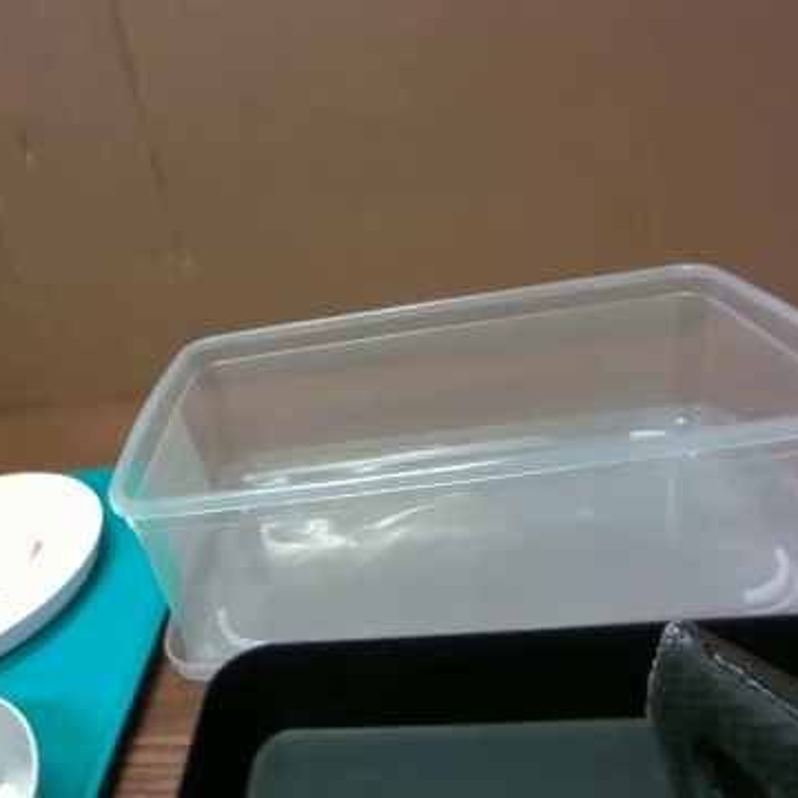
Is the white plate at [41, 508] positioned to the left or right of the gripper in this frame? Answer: left
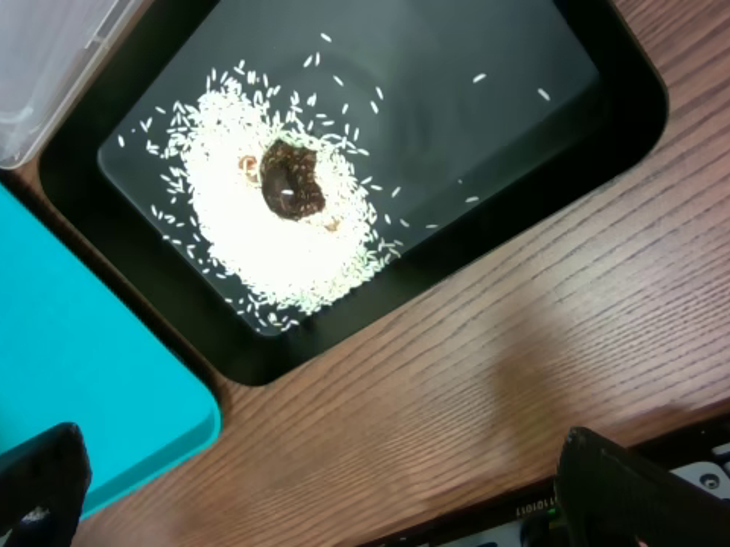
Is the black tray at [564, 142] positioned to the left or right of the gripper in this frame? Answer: right
